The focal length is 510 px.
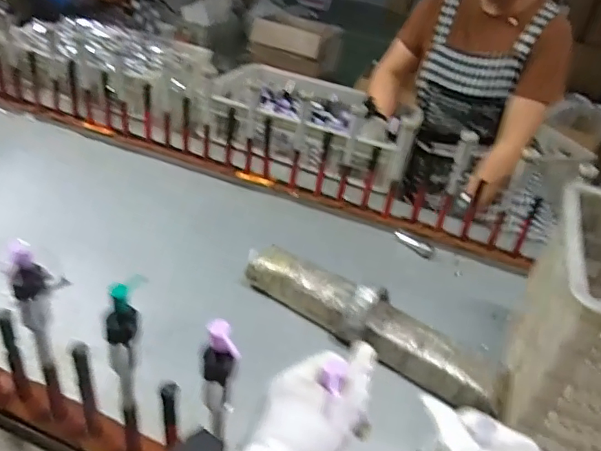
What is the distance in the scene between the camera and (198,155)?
1134 mm

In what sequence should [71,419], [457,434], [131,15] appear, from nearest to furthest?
[457,434] → [71,419] → [131,15]

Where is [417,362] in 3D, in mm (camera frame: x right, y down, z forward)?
(160, 189, 707)

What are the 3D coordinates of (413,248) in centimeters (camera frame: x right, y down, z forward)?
(22.2, 4.5, 100.5)

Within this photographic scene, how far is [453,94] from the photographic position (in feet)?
4.17

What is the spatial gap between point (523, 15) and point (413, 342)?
85.1 cm

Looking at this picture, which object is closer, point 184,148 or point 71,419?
point 71,419

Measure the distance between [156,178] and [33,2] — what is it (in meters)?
0.51

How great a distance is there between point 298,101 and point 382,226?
1.857 feet

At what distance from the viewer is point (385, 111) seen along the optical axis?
137.3cm

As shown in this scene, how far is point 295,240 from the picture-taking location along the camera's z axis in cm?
110.2

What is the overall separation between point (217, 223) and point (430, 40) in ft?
2.29

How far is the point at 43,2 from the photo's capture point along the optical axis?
1201 mm

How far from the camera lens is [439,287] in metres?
0.99

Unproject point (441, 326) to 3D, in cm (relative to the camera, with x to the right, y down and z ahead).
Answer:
(26.9, 19.3, 98.1)

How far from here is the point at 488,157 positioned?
1231 millimetres

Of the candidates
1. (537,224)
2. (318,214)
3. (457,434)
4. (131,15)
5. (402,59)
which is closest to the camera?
(457,434)

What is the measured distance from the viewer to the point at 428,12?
1287 mm

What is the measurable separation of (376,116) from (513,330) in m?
0.69

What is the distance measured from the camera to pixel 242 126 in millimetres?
1073

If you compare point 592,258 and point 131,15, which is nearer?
point 592,258

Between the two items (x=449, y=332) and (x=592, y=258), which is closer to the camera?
(x=592, y=258)

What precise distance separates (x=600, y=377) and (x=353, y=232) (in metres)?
0.50
